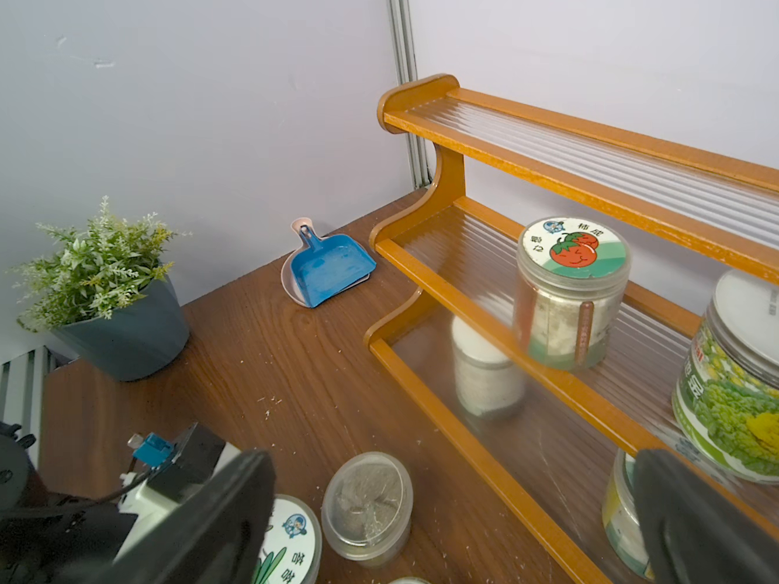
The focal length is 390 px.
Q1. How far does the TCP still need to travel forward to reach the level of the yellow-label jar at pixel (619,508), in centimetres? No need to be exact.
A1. Roughly 13 cm ahead of the tips.

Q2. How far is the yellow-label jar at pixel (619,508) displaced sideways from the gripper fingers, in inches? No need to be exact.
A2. Just about 6 in right.

